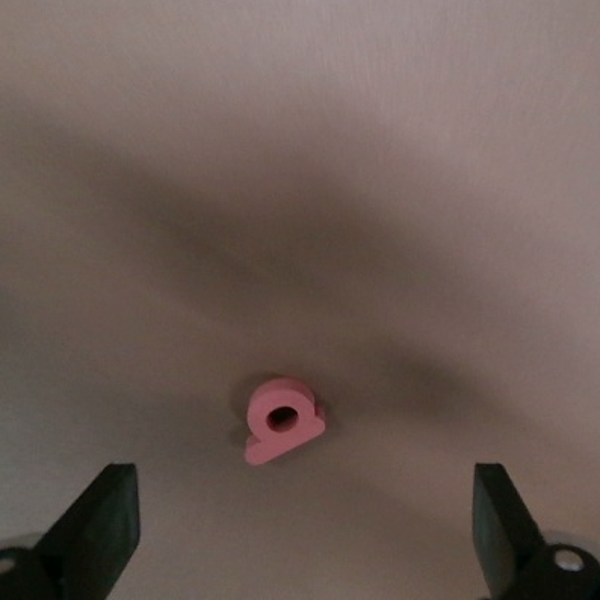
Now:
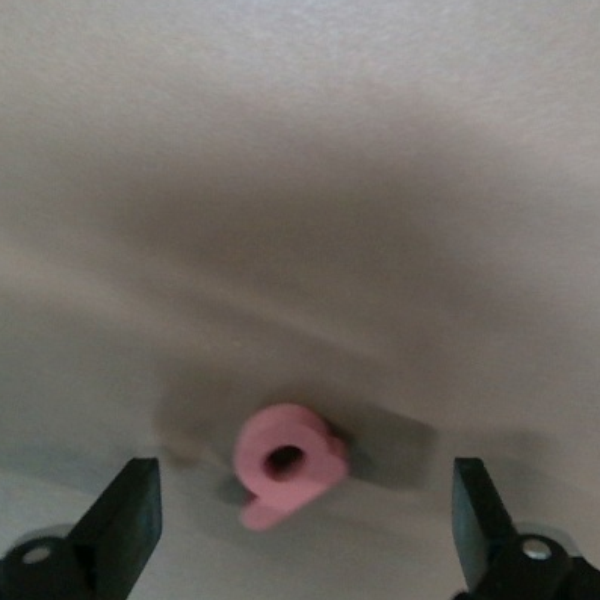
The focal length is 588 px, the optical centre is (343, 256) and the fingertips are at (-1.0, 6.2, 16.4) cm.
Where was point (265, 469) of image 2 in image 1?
[265, 422]
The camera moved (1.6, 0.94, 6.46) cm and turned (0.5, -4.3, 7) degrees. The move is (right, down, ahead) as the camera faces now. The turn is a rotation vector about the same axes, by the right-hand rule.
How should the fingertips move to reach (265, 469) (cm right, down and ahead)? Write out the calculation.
Match in image 1: (265, 422)
Lens distortion: small
Without the rotation = (265, 422) rotated by (-0.5, 4.3, -7) degrees = (330, 432)
Parallax in x = 330 − 265 = 65 px
Pixels from centre = 330 − 343 = -13 px
Depth = (focal length × move right − pixels from centre × move ahead) ÷ parallax = (588 × 1.6 − (-13) × 6.46) ÷ 65 = (940.8 − (-83.98)) ÷ 65 = 1024.78 ÷ 65 = 15.8 cm
Right of the camera = (x − centre x) × depth ÷ focal length = (265 − 343) × 15.8 ÷ 588 = -2.1 cm
Down from the camera = (y − centre y) × depth ÷ focal length = (469 − 256) × 15.8 ÷ 588 = 5.7 cm
Offset = (right, down, depth) − fingertips = (-2.1, 5.7, 15.8) − (-1.0, 6.2, 16.4) = (-1.1, -0.5, -0.6) cm
Between the fingers? yes
